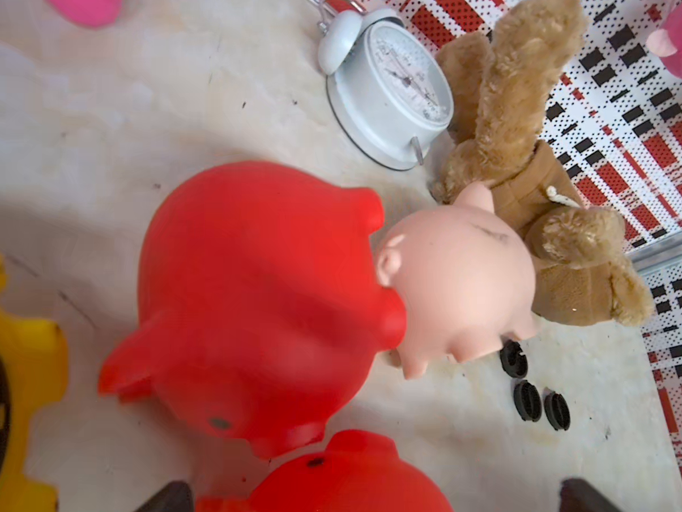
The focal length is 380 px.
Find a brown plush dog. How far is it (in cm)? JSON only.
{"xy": [502, 76], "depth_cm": 30.1}
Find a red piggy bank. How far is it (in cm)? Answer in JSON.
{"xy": [268, 314], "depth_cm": 13.1}
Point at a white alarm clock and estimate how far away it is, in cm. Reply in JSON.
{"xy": [388, 93], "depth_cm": 31.0}
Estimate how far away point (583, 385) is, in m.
0.453
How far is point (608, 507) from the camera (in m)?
0.082
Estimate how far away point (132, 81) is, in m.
0.230
